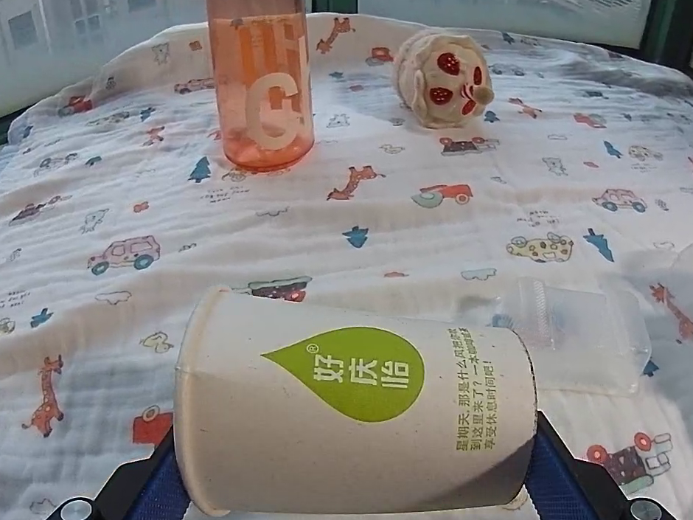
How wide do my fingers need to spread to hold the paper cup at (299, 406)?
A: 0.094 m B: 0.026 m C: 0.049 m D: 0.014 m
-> C
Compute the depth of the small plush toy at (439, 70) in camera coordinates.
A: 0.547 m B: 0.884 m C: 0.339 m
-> C
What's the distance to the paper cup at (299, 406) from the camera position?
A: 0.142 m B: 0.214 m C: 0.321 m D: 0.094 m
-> D
